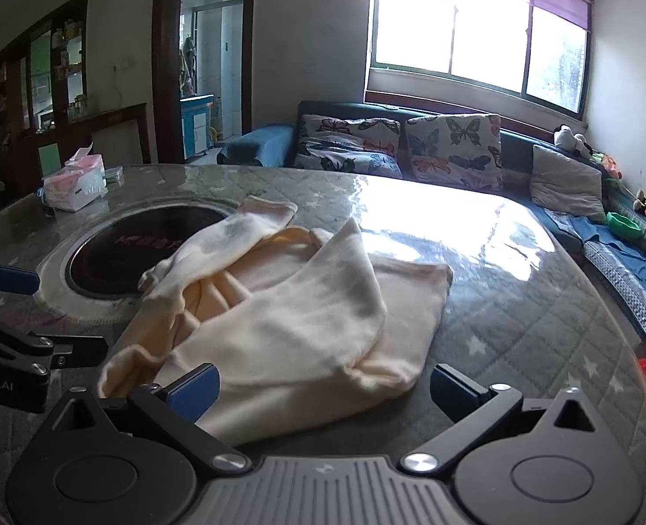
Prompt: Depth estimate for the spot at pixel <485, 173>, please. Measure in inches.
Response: About 69.0 inches.

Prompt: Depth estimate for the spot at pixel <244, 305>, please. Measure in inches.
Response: Looks like 8.7 inches.

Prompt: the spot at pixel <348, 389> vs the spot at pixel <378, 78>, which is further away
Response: The spot at pixel <378, 78> is the farther one.

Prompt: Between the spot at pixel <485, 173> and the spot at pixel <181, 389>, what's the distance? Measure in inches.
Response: My estimate is 80.4 inches.

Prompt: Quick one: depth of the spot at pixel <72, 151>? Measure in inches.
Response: I'd say 78.0 inches.

